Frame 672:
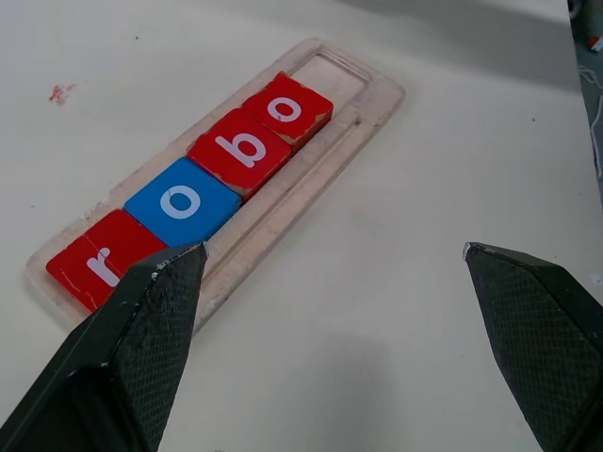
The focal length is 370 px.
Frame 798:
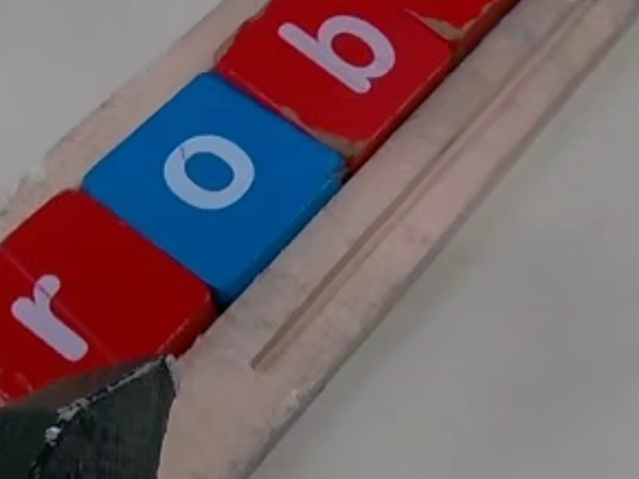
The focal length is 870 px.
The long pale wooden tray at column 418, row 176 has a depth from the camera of 149 mm.
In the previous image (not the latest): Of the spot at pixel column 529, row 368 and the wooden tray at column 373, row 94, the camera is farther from the wooden tray at column 373, row 94.
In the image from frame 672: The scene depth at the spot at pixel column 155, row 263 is 77 mm.
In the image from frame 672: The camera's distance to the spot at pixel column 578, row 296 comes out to 66 mm.
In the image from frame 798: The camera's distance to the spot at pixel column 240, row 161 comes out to 143 mm.
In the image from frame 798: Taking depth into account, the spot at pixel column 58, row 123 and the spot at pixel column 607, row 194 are 94 mm apart.
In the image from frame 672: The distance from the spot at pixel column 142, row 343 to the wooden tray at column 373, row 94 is 156 mm.
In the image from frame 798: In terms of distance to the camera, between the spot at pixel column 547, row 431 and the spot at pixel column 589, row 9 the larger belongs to the spot at pixel column 589, row 9.
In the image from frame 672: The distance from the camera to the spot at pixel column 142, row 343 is 64 mm.
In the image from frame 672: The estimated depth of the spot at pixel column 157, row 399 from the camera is 70 mm.
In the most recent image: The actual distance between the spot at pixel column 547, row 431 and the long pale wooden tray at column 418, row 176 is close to 48 mm.
